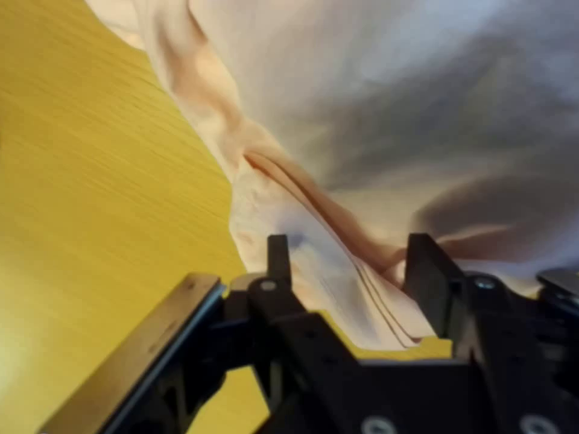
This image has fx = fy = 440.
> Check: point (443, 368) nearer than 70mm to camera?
No
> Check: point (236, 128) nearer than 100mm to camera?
No
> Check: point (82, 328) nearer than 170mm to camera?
No
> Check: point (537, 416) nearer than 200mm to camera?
Yes
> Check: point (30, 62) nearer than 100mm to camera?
No
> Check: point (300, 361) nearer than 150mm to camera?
Yes
